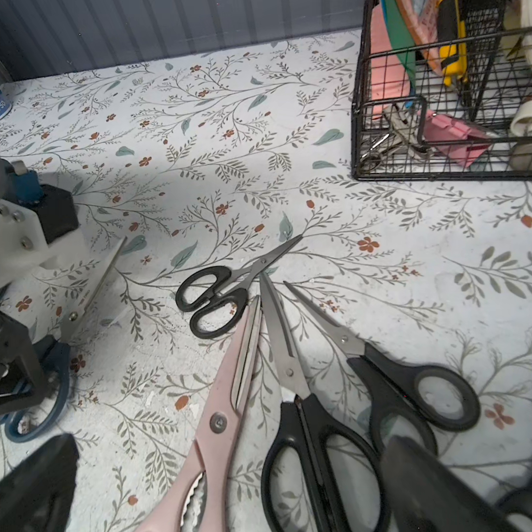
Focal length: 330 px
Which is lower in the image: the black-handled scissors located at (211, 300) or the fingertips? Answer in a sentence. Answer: The fingertips are lower in the image.
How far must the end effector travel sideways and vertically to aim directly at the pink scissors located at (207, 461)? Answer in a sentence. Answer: Centering the claw on the pink scissors located at (207, 461) means moving it 18 millimeters to the left and 106 millimeters down.
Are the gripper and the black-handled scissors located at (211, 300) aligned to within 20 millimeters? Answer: no
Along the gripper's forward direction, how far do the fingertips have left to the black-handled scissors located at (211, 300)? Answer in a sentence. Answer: In the pointing direction, the distance still to close between the jaws and the black-handled scissors located at (211, 300) is 170 millimeters.
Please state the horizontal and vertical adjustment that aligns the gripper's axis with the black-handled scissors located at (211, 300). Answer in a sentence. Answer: Aligning the claw with the black-handled scissors located at (211, 300) in the end effector's frame takes 21 millimeters to the left and 57 millimeters down.
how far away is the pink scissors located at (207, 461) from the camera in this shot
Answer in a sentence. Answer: The pink scissors located at (207, 461) have a depth from the camera of 205 millimeters.
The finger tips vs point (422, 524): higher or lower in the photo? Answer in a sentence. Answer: The finger tips are higher in the photo.
